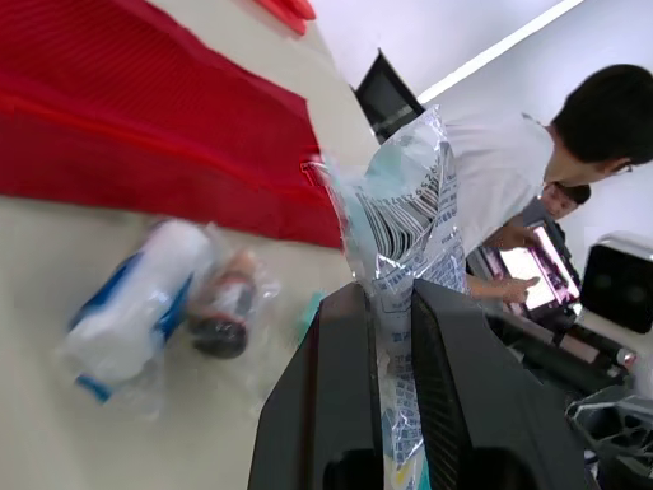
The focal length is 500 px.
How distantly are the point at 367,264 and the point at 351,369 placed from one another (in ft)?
0.092

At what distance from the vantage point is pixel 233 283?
259 mm

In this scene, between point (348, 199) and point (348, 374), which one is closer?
point (348, 374)

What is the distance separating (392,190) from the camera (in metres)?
0.102

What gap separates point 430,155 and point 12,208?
7.06 inches

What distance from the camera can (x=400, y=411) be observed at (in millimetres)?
104

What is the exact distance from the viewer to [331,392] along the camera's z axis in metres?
0.066

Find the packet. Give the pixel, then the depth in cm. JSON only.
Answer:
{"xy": [396, 233], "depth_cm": 9.8}

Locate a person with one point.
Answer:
(505,197)

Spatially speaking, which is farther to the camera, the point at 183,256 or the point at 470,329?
the point at 183,256

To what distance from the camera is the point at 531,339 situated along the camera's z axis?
25.1 cm

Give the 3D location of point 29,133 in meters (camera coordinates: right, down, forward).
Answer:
(-0.129, -0.049, 0.220)

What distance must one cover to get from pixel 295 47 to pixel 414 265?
26.11 inches

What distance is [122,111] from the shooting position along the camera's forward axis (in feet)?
0.918

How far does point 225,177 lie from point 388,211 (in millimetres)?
247

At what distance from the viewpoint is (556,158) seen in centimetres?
100.1

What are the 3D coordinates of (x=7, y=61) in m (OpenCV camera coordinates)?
(-0.141, -0.081, 0.224)

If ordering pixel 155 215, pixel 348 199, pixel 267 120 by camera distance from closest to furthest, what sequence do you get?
1. pixel 348 199
2. pixel 155 215
3. pixel 267 120

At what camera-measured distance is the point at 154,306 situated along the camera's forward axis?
0.637 ft
